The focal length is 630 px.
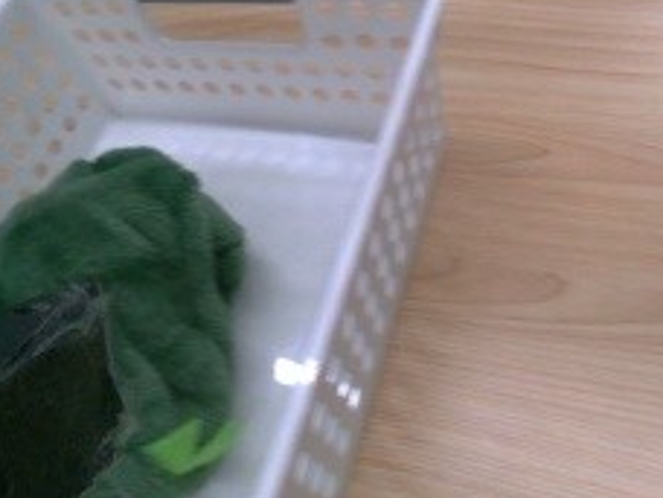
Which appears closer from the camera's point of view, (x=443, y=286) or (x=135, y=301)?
(x=135, y=301)

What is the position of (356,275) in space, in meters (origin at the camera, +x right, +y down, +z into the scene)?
(0.008, 0.008, 0.188)

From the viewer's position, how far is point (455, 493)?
0.694 feet

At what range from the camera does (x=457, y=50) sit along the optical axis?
12.39 inches

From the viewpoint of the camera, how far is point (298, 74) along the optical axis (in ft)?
0.938

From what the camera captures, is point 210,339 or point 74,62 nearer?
point 210,339

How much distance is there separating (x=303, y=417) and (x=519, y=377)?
0.095 m

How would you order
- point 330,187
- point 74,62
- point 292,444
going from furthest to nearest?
1. point 74,62
2. point 330,187
3. point 292,444

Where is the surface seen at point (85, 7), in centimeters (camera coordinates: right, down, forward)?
(-11.1, -10.9, 29.6)

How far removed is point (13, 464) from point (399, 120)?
154 millimetres

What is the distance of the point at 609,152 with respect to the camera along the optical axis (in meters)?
0.261

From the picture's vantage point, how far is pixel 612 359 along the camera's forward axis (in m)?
0.219

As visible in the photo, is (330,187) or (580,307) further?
(330,187)

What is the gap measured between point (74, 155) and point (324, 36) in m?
0.155

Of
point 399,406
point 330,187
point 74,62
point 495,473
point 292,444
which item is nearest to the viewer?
point 292,444

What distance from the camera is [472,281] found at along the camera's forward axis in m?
0.250

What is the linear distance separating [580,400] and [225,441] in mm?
128

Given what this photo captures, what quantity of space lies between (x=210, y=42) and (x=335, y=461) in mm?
193

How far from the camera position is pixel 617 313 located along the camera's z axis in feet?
0.742

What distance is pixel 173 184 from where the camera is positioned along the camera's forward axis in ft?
0.770

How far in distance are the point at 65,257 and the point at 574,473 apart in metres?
0.185

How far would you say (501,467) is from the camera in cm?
21.1

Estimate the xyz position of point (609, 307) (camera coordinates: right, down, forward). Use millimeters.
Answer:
(103, 22, 228)
